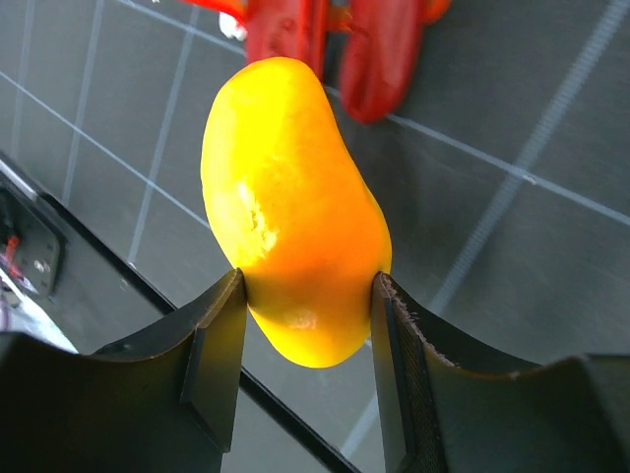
Which is further off, the point at (247,112) or the point at (244,434)? point at (244,434)
quick check: the point at (363,138) or the point at (569,197) closer to cam? point at (569,197)
Could you estimate how far the point at (555,40) is from the camera (meters)? No need to be exact. Just the number. 0.15
